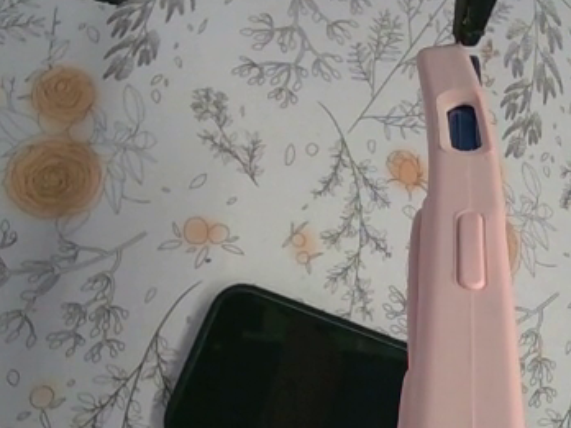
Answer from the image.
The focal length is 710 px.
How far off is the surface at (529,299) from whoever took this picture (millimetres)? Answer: Roughly 347 millimetres from the viewpoint.
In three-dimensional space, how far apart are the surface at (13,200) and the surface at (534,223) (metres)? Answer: I'd say 0.246 metres.
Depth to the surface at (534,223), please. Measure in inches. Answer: Depth: 14.2 inches.
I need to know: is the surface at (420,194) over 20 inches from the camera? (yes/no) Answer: No.
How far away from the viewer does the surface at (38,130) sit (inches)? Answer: Approximately 13.9 inches.
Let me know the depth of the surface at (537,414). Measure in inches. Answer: Roughly 12.9 inches.
